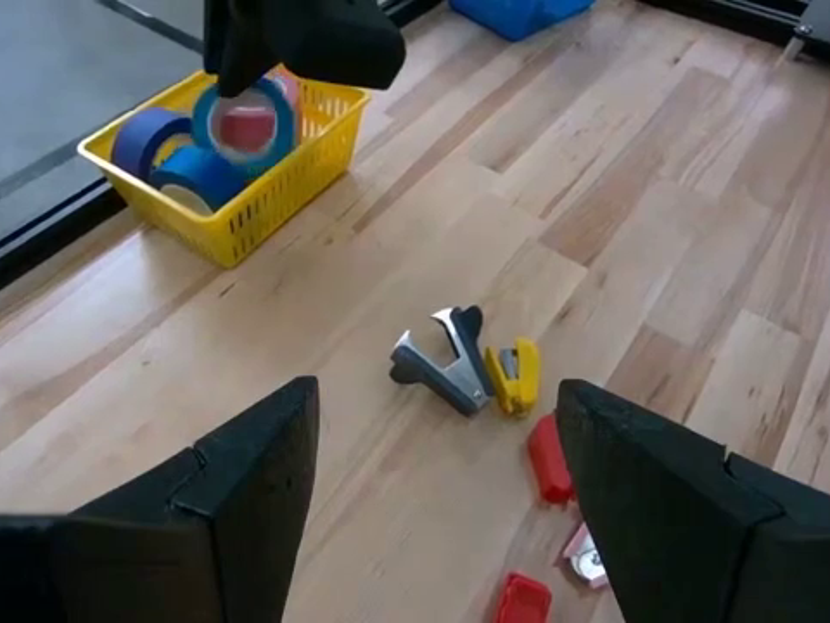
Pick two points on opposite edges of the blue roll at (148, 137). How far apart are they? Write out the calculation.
Physical size ≈ 4.7 cm
Opposite edges: (121, 168), (171, 111)
Apparent size = sqrt((171 - 121)^2 + (168 - 111)^2) = 76 px
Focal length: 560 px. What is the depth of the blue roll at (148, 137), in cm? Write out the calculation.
Distance from the camera = focal length * physical size / apparent size = 560 * 4.7 / 76 = 34.6 cm
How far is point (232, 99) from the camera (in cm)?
35.4
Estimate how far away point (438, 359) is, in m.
0.314
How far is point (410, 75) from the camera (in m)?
0.486
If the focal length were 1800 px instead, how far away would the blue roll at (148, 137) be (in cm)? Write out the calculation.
Distance from the camera = focal length * physical size / apparent size = 1800 * 4.7 / 76 = 111.3 cm
